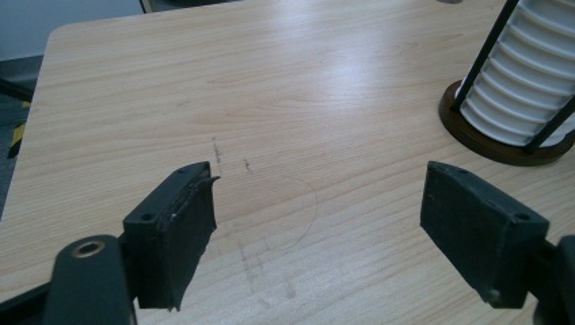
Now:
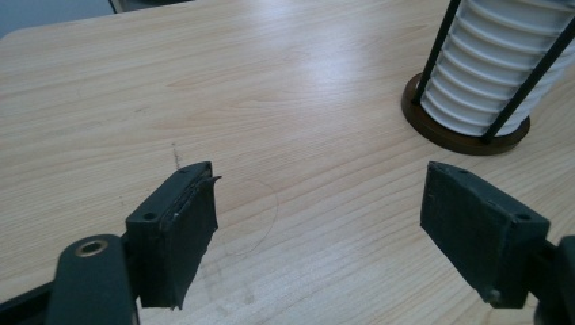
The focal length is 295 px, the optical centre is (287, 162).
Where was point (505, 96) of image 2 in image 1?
[554, 106]
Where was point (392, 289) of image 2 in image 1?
[434, 293]
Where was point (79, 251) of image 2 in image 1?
on the gripper
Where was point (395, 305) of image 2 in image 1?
[437, 309]
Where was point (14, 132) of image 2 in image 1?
[63, 120]
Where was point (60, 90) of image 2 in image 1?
[105, 82]
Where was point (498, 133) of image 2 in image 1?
[543, 144]
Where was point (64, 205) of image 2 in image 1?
[110, 191]
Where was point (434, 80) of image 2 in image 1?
[477, 87]
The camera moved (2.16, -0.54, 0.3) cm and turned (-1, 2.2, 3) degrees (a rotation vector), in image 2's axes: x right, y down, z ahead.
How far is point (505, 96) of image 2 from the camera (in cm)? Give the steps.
Same point in image 1: (554, 106)
Lens distortion: small
Corrected for the turn = (554, 106) rotated by (1, -2.2, -3) degrees = (532, 89)
Parallax in x = 532 - 505 = 27 px
Pixels from centre = 532 - 287 = 245 px
Depth = (focal length × move right - pixels from centre × move ahead) / parallax = (295 × 2.16 - 245 × 0.3) / 27 = (637.2 - 73.5) / 27 = 563.7 / 27 = 20.9 cm
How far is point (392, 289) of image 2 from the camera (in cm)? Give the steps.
Same point in image 1: (434, 293)
Lens distortion: small
Corrected for the turn = (434, 293) rotated by (1, -2.2, -3) degrees = (425, 277)
Parallax in x = 425 - 392 = 33 px
Pixels from centre = 425 - 287 = 138 px
Depth = (focal length × move right - pixels from centre × move ahead) / parallax = (295 × 2.16 - 138 × 0.3) / 33 = (637.2 - 41.4) / 33 = 595.8 / 33 = 18.1 cm
